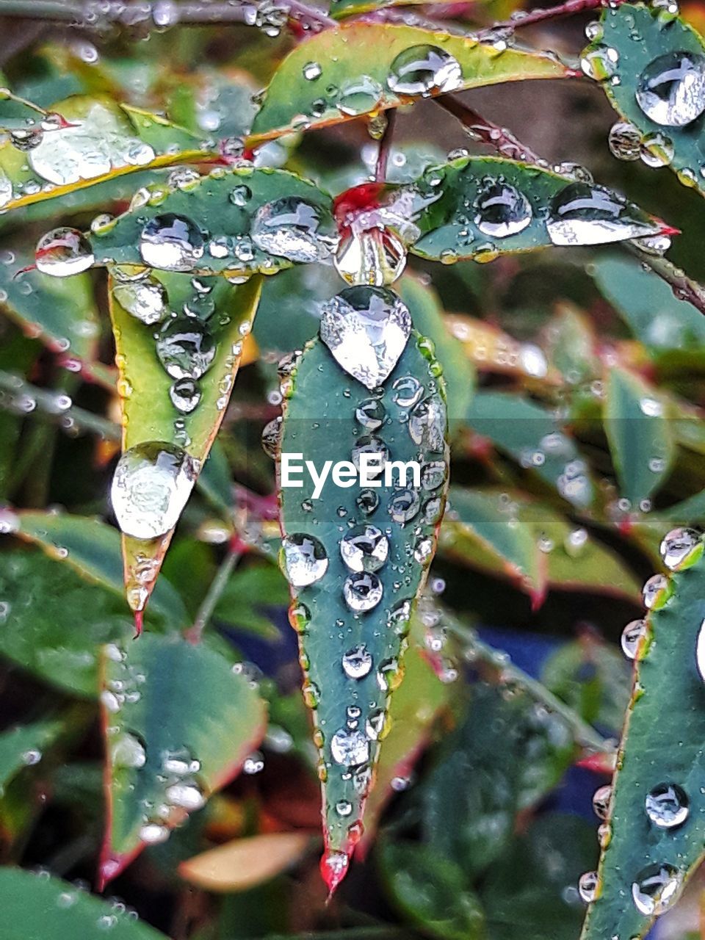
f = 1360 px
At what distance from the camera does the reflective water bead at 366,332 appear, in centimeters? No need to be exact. Approx. 9 cm
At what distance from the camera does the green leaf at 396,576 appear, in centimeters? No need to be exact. Approx. 9 cm
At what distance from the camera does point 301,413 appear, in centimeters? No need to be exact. Approx. 9 cm
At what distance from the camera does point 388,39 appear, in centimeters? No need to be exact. Approx. 10 cm
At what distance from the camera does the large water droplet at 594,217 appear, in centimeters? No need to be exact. Approx. 9 cm
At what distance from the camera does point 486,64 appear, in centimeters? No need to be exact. Approx. 10 cm
